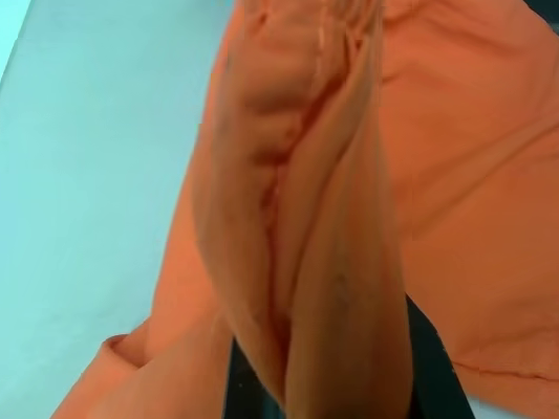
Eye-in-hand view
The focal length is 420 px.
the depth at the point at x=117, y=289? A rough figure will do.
Approximately 22 cm

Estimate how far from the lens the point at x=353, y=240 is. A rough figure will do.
Approximately 8 cm

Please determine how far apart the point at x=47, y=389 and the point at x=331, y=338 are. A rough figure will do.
Approximately 19 cm

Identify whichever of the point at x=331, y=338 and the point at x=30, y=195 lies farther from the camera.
The point at x=30, y=195

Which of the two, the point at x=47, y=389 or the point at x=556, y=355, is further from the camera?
The point at x=47, y=389

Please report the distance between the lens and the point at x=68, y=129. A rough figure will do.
Approximately 29 cm

